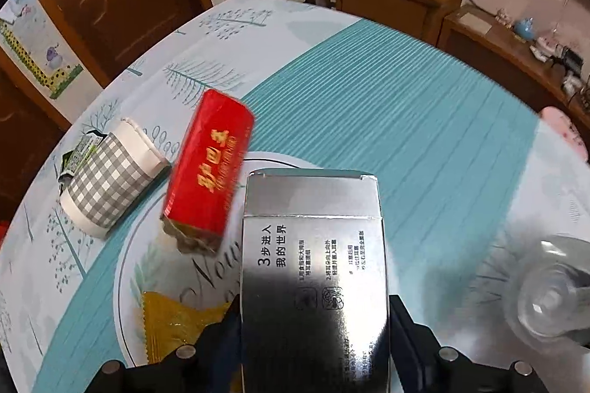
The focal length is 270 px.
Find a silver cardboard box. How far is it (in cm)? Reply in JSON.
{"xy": [315, 287], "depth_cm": 10.5}
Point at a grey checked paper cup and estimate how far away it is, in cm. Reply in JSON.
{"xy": [109, 179], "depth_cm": 14.5}
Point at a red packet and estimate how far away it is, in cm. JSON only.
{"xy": [207, 173], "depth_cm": 14.1}
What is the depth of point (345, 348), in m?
0.10
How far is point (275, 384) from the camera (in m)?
0.09
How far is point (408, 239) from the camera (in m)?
0.16
